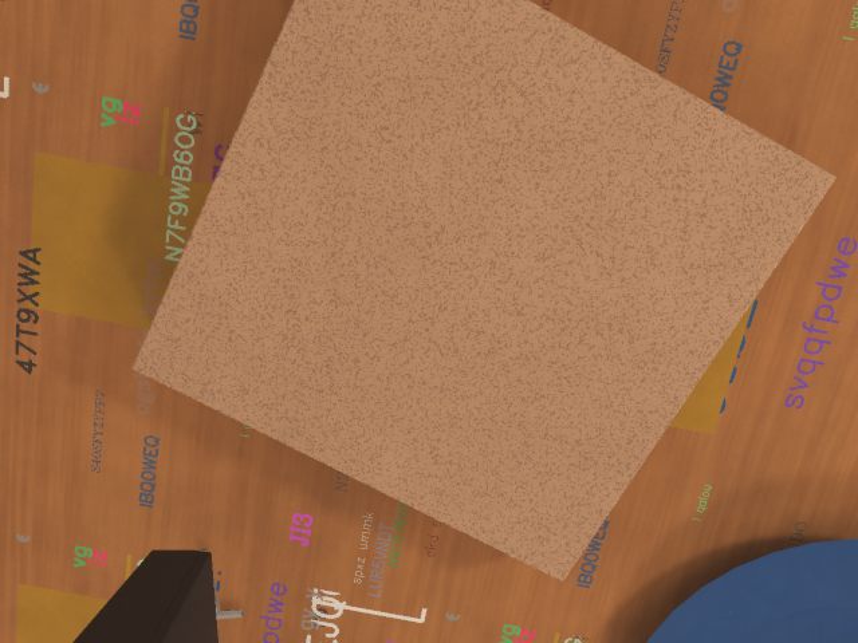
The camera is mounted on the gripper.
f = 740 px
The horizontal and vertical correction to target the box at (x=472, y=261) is 0.002 m to the left and 0.016 m up.
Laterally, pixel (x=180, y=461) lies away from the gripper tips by 0.145 m to the left.
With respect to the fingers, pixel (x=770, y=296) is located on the right.
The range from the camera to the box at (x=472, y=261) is 0.301 m.
